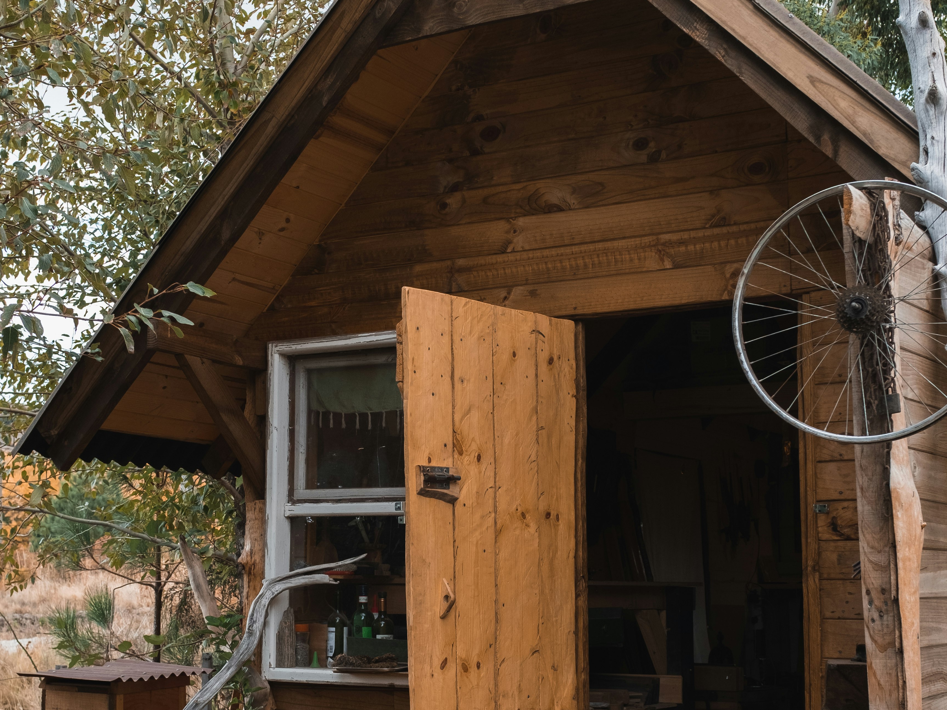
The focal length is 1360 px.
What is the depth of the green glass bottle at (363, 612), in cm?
621.9
